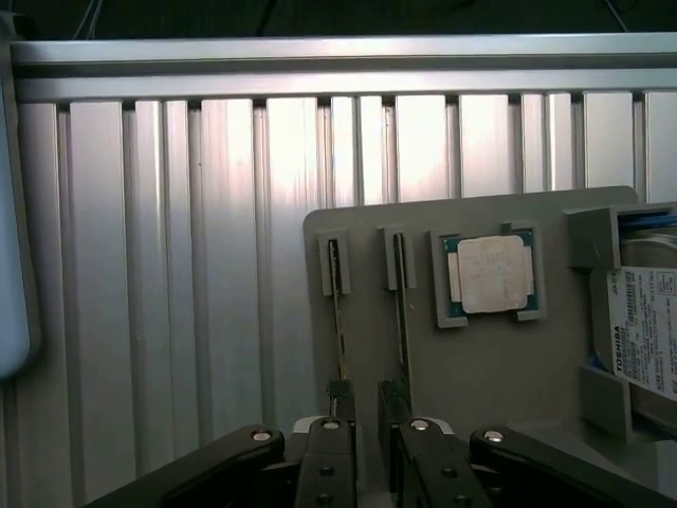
Looking at this photo, is the hard drive at (647, 327) or the spot at pixel (281, 463) farther from where the picture was taken?
=> The hard drive at (647, 327).
How far is the silver processor chip at (492, 274) from where the picture was taken?
=> 23.8 centimetres.
Need depth of the spot at pixel (174, 119) from the camera.
=> 25.6 centimetres.
